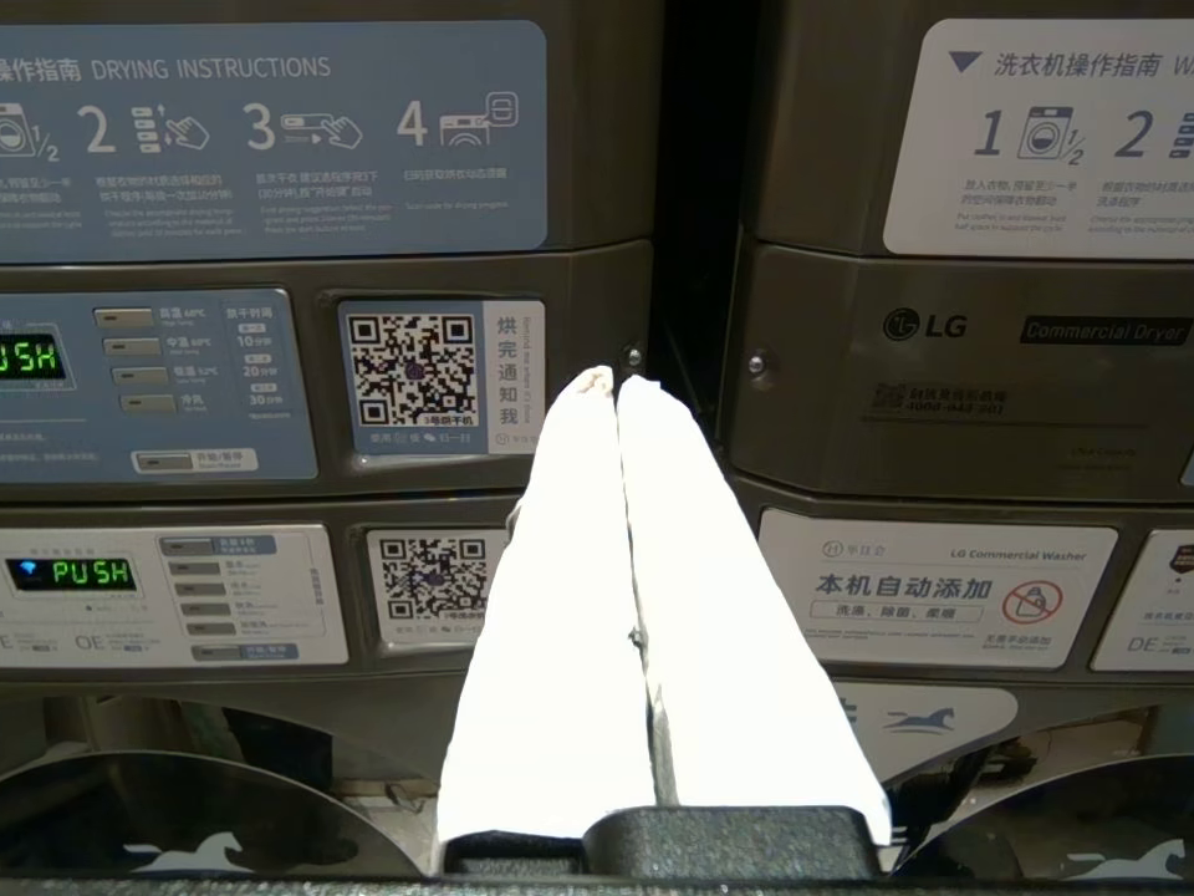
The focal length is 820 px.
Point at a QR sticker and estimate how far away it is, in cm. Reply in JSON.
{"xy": [416, 350], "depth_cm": 40.8}
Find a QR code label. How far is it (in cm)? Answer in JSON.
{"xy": [432, 568], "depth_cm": 47.9}
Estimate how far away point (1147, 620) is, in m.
0.47
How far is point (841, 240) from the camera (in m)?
0.38
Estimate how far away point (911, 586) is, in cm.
46.8
